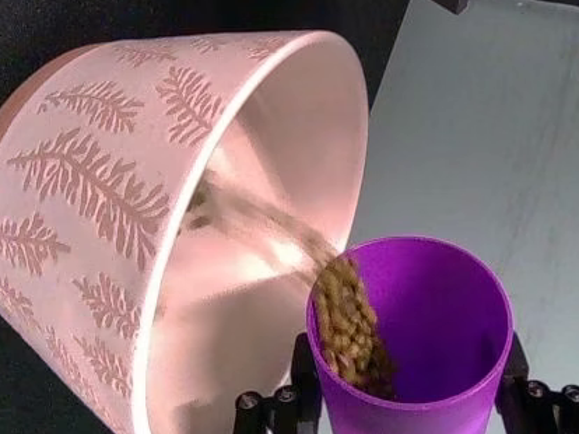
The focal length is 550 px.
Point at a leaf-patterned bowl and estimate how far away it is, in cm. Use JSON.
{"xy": [80, 181], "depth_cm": 12.8}
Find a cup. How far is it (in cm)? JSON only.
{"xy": [414, 352], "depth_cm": 16.8}
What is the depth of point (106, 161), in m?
0.13
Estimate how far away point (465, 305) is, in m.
0.16
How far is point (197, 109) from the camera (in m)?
0.12
